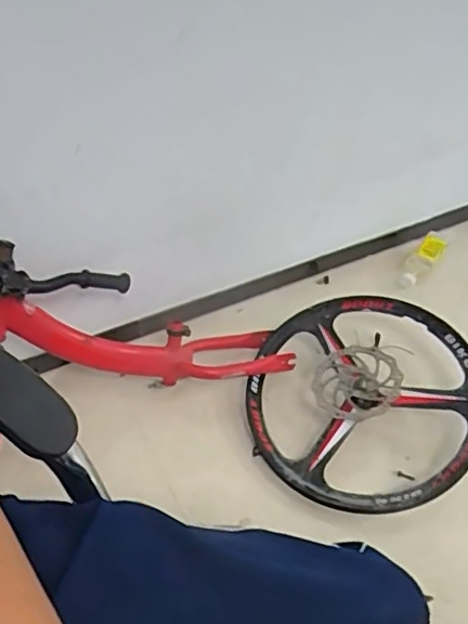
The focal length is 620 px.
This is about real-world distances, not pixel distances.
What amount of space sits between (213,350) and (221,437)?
17.9 cm

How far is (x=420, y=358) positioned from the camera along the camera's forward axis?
124.1 cm

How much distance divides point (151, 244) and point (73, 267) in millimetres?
132

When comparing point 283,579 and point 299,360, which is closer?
point 283,579

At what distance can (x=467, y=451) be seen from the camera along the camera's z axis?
104.1cm

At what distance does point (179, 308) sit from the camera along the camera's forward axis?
4.289ft

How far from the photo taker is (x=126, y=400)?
118.4 cm

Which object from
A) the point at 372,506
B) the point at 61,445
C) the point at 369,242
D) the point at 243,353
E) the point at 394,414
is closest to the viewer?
the point at 61,445

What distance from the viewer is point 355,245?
1.451m

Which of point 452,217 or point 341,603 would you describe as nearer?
point 341,603

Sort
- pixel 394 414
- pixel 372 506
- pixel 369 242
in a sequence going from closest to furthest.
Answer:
pixel 372 506 < pixel 394 414 < pixel 369 242

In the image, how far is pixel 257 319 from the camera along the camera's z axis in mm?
1411

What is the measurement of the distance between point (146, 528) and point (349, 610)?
0.154m

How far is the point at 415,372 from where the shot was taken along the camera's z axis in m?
1.268

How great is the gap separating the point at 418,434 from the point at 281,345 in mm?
303

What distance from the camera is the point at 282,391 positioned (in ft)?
4.009

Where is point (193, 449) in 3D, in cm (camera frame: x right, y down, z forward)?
(-7.5, 25.2, 113.9)

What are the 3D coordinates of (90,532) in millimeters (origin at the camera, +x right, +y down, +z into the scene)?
(-104, 159, 442)

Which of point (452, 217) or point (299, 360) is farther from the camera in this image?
point (452, 217)

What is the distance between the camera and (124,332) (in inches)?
51.47

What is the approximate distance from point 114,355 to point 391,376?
49.0cm

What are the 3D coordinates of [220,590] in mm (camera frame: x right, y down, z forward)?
(-9, 194, 428)

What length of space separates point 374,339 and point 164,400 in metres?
0.448
